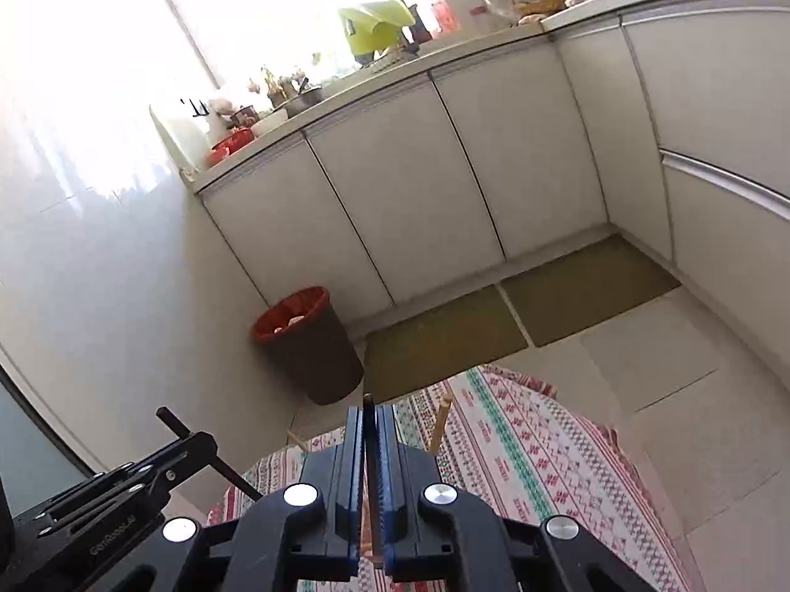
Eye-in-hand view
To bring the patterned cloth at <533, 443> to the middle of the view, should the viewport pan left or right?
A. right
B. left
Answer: A
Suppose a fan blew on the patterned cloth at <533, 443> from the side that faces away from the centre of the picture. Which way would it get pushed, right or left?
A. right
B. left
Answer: B
